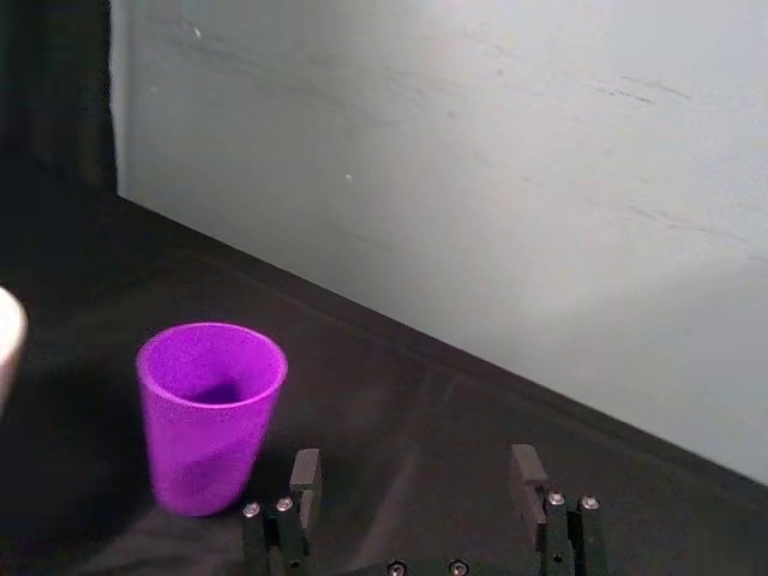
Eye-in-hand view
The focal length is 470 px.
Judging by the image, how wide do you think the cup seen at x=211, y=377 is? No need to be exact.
6 cm
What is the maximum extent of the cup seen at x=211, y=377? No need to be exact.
Around 10 cm, longest side.
